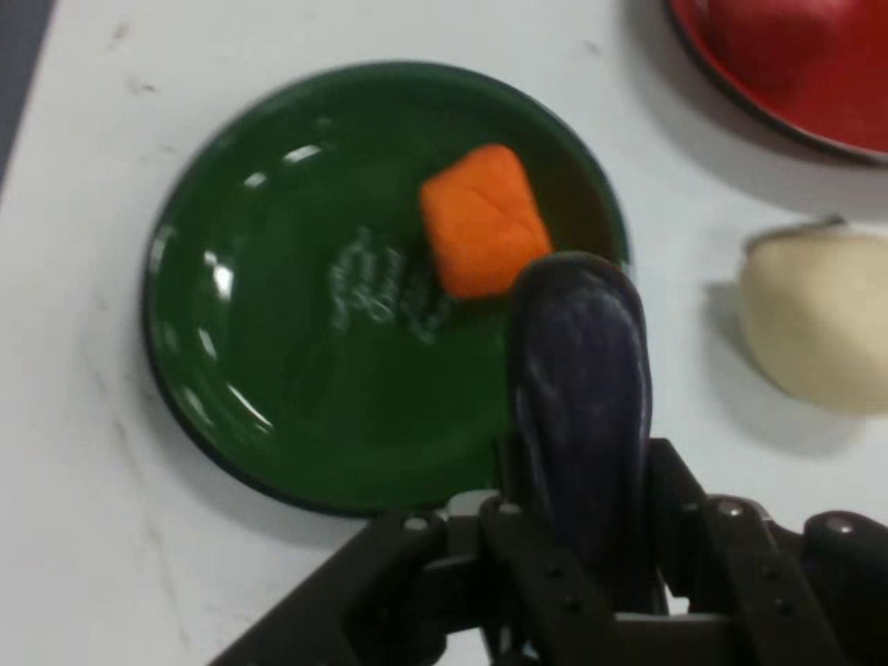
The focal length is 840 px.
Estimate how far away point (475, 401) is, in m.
0.386
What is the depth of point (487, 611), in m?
0.135
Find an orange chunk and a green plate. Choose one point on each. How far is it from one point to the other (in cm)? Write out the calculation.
Orange chunk: at (486, 229), depth ≈ 36.2 cm
Green plate: at (315, 361), depth ≈ 39.6 cm
Difference in the image plane ≈ 9.8 cm
Depth difference = 39.6 − 36.2 = 3.4 cm
Straight-line distance = √(difference in the image plane² + depth difference²) = √(9.8² + 3.4²) = 10.4 cm
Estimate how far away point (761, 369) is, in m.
0.392
